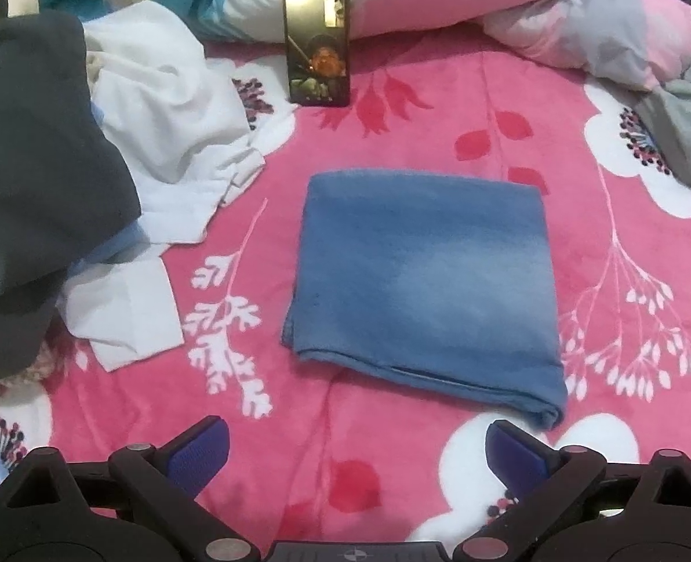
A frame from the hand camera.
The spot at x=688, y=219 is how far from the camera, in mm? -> 400 mm
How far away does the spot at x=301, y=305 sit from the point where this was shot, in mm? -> 324 mm
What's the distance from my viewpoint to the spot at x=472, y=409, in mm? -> 332 mm
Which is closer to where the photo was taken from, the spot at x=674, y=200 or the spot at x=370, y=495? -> The spot at x=370, y=495
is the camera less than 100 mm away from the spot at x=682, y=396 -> No
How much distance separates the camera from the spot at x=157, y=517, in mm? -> 65 mm
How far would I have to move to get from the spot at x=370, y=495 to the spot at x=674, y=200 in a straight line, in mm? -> 481 mm
